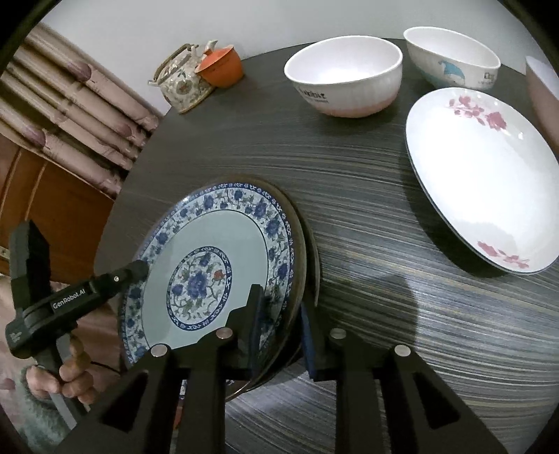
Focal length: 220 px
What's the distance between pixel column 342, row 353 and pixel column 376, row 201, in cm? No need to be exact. 12
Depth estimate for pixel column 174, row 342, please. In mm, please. 153
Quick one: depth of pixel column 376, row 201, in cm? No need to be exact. 15
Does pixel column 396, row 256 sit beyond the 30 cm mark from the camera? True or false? False.
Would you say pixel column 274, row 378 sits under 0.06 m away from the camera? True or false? False.
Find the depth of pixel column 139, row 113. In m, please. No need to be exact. 0.64
